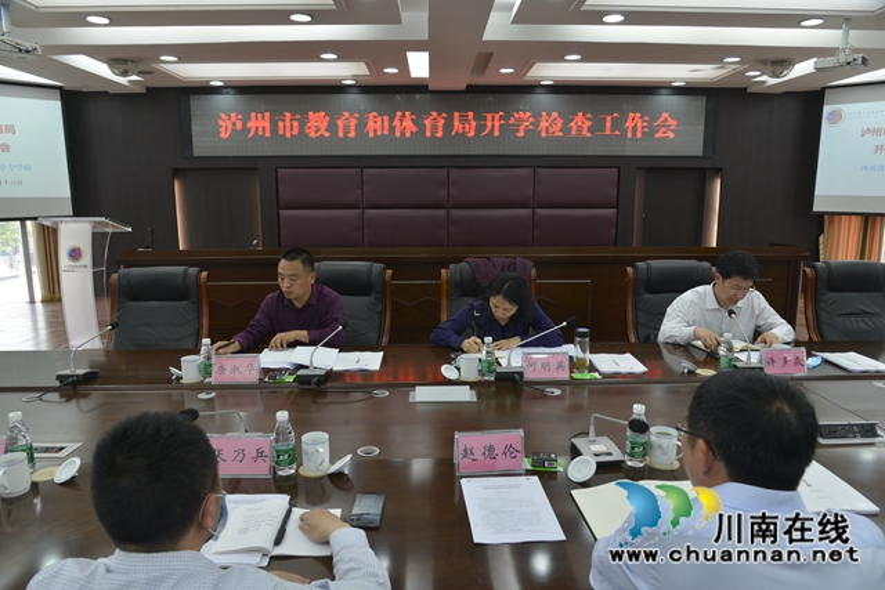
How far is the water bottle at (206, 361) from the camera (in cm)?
254.5
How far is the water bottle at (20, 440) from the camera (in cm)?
165.9
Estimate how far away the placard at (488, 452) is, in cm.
169.1
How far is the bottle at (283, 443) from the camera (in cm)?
166.6
